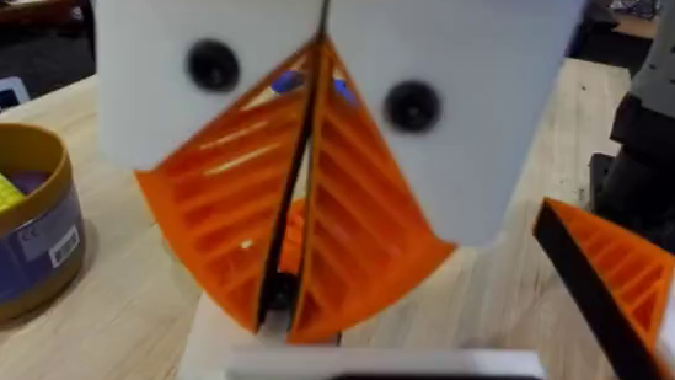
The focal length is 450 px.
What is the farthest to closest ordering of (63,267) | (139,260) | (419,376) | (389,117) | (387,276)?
(139,260) → (63,267) → (387,276) → (389,117) → (419,376)

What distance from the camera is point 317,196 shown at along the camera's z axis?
12.5 cm

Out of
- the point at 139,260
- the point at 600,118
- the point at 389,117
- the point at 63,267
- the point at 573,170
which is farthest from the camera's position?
the point at 600,118

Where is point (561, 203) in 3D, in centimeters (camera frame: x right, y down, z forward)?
(8.9, 0.5, 17.9)

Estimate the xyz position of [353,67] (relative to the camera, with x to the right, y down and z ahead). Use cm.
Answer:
(0.4, -2.7, 9.9)

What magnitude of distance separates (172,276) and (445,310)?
0.736 feet

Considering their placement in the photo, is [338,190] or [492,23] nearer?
[492,23]

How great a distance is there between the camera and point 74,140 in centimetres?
52.9

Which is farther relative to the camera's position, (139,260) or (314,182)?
(139,260)

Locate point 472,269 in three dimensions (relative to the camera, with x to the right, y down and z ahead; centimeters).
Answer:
(11.9, 7.0, 39.7)

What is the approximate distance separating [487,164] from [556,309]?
0.317 meters

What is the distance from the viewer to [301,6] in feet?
0.309

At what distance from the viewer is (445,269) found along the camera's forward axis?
0.395m

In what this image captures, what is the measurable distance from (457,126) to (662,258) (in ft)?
0.384

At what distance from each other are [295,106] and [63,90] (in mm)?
655

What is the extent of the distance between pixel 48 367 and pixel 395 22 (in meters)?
0.329

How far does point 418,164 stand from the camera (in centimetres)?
10.7

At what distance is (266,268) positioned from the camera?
13.7 centimetres

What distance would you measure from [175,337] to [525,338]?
262mm

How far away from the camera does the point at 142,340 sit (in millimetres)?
319

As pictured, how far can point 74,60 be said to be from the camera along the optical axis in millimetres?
3047

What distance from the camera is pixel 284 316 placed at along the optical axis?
0.156 meters

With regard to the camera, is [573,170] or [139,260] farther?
[573,170]
